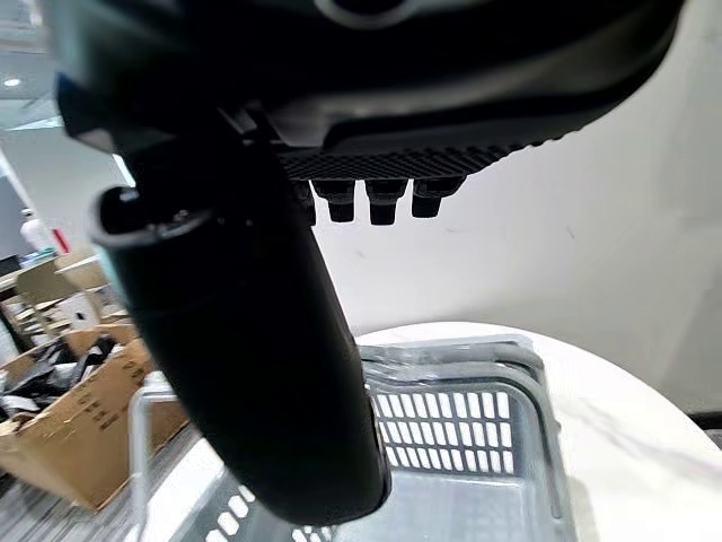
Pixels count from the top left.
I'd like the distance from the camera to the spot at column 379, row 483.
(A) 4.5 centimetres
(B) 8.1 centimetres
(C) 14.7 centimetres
(B)

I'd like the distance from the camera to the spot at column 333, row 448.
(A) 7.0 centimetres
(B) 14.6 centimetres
(A)

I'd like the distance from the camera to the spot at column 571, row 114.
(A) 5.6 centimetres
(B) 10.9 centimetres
(A)

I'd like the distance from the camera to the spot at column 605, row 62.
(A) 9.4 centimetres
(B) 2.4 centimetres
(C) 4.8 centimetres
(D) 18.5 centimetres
(C)

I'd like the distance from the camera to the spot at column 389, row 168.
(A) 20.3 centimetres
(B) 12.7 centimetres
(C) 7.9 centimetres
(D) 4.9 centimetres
(C)

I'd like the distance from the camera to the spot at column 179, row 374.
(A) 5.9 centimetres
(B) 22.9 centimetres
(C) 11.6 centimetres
(A)

